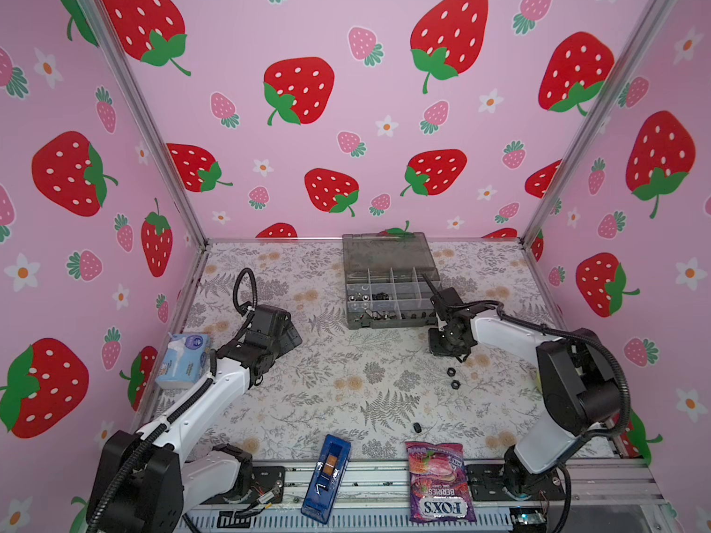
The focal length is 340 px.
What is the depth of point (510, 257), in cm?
119.6
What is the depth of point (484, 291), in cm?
109.9
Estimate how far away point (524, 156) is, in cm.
102.5
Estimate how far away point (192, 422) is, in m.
0.468
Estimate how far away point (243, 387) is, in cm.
57.4
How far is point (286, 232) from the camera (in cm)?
126.1
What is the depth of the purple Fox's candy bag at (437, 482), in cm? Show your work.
Physical span ≈ 12.6 cm
Endpoints: (407, 483), (467, 480)
Span in pixels = √((467 − 407)² + (483 − 480)²) = 60 px
Distance from the camera = focal length × physical span / span in pixels = 340 × 12.6 / 60 = 71.4 cm
